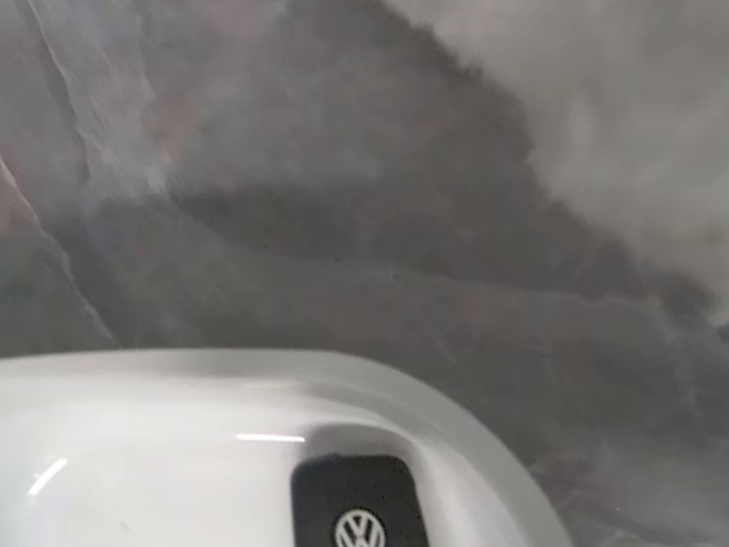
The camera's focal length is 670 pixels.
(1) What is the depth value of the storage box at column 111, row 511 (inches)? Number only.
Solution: 7.0
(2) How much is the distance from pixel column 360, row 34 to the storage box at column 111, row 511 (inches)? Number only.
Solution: 6.0
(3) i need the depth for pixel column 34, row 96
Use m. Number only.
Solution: 0.216
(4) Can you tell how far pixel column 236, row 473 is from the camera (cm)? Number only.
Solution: 18.7
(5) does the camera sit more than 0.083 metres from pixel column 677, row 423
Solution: Yep
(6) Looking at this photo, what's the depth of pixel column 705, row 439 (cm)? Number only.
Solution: 19.5
